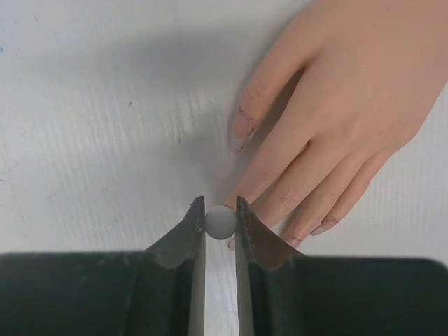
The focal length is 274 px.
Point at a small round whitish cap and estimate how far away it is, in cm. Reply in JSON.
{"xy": [222, 221], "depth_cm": 12.8}
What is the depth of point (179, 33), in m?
0.152
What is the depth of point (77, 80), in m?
0.159
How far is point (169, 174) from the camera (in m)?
0.172
